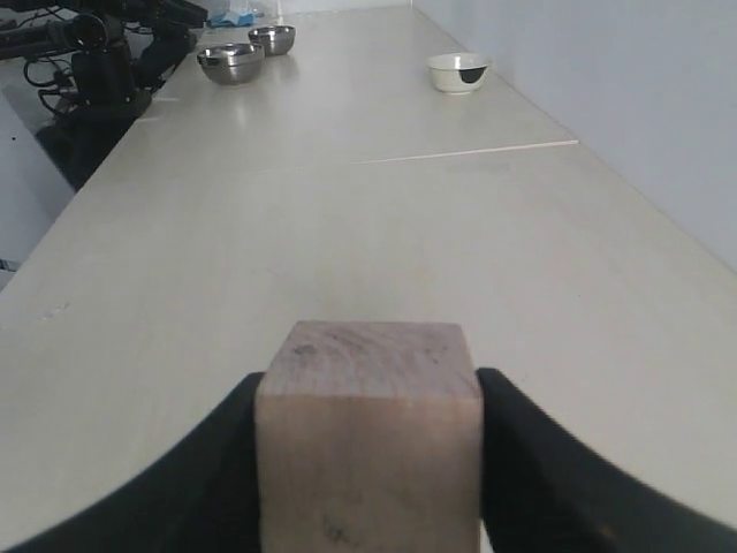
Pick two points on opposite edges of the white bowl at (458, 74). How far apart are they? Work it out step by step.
Real size: about 10.4 cm
Opposite edges: (431, 73), (486, 73)
Size in the image = 486 - 431 = 55 px
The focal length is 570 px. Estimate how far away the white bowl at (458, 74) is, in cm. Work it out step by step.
Depth = focal length * real size / size in the image = 570 * 10.4 / 55 = 107.8 cm
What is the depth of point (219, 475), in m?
0.08
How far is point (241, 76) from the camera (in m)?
1.27
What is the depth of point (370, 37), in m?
1.61
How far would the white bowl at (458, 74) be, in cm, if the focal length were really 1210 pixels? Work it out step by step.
Depth = focal length * real size / size in the image = 1210 * 10.4 / 55 = 228.8 cm
